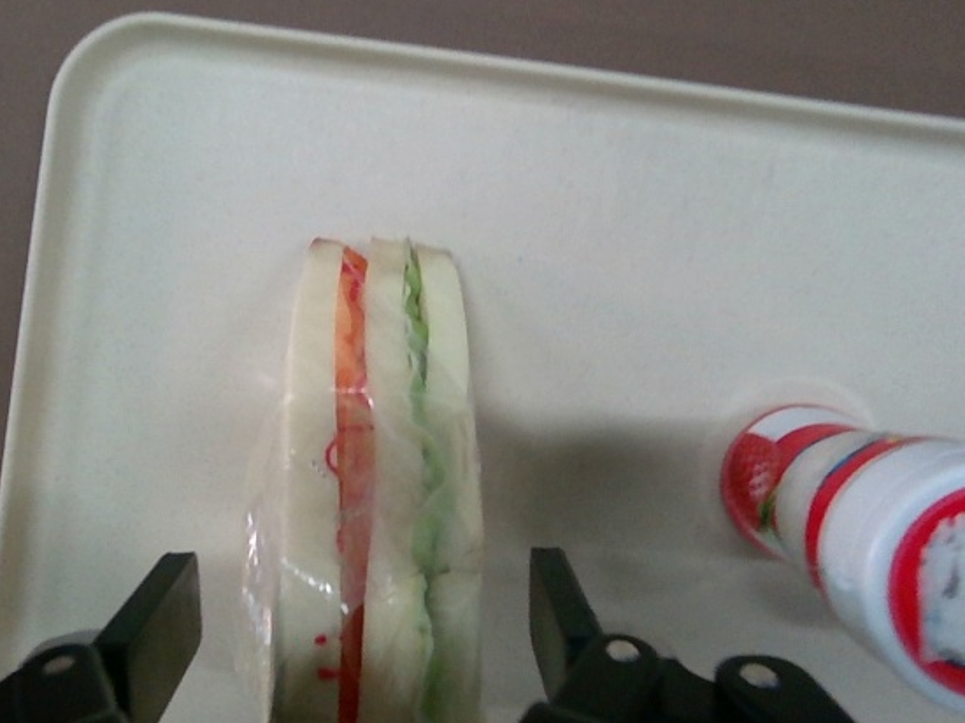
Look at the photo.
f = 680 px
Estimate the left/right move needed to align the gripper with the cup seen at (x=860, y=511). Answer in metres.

0.110 m to the right

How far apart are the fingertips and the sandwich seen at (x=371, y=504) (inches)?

0.9 in

